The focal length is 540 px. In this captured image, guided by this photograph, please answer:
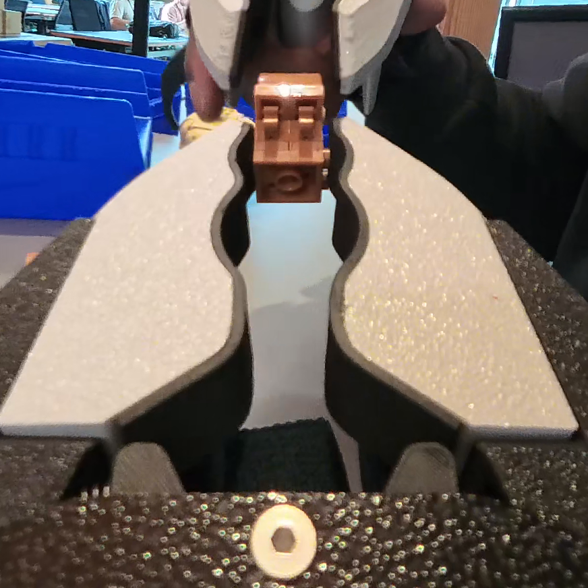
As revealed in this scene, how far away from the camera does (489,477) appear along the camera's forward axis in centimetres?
6.5

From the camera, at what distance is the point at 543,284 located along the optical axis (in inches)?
3.27

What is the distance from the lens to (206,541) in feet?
0.182

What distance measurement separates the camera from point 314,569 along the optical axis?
55 mm

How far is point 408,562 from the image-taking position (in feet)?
0.179

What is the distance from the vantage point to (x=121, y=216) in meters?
0.093

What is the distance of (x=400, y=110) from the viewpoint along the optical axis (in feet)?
1.021

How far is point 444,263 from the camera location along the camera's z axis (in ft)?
0.282

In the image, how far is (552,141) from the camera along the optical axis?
352 millimetres
